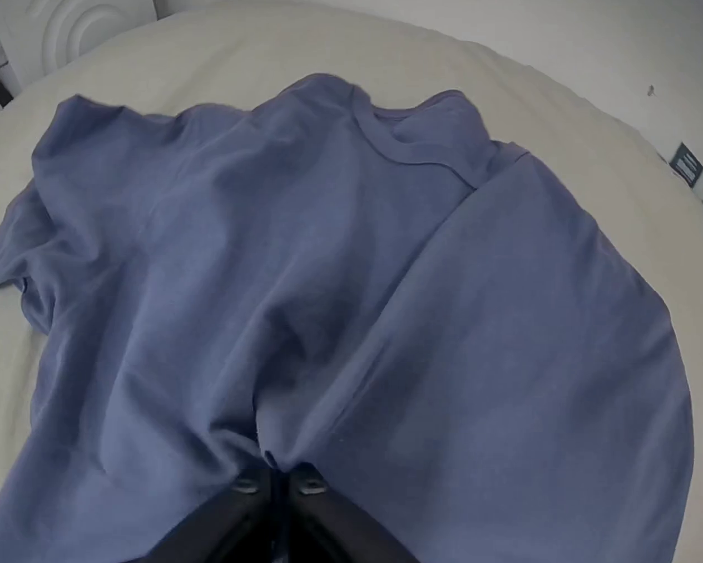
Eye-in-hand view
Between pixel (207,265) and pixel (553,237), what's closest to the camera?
Pixel (207,265)

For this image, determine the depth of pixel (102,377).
~10.7 cm

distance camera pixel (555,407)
~15.0 cm

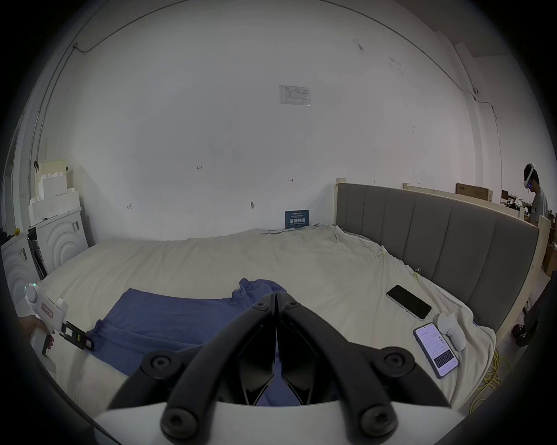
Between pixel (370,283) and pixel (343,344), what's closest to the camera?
Pixel (343,344)

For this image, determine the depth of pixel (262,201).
~110.3 cm

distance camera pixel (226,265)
~65.3 cm

